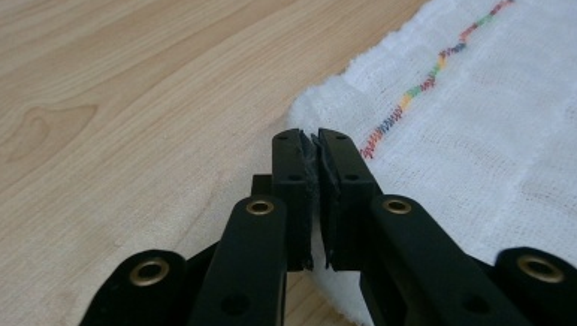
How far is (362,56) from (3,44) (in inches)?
6.73

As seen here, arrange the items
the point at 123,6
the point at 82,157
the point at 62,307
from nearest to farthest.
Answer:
the point at 62,307, the point at 82,157, the point at 123,6

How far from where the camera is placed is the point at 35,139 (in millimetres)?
128

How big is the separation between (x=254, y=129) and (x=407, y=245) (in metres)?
0.090

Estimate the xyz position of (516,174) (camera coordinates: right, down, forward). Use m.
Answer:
(0.090, 0.004, 0.128)

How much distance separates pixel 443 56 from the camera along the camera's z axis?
0.169 meters

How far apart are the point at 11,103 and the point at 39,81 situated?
15mm

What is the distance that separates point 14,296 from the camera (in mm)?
102

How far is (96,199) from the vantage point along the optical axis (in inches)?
4.69

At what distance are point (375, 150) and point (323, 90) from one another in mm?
36

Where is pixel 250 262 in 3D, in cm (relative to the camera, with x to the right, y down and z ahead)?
(-0.7, 1.9, 6.0)

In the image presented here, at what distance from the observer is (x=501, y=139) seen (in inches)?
5.46

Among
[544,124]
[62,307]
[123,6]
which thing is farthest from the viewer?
[123,6]

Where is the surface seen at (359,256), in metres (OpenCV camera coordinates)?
(0.019, 0.025, 0.085)

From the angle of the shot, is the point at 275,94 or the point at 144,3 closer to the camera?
the point at 275,94

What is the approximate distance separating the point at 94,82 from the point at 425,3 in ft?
0.593

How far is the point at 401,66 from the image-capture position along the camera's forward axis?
162mm

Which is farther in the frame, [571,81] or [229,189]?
[571,81]

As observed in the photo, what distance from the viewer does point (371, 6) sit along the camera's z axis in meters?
0.185

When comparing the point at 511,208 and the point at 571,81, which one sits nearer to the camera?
the point at 511,208

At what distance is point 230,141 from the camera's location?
136 mm

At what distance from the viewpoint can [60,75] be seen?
14.4 centimetres

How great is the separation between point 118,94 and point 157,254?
0.103m
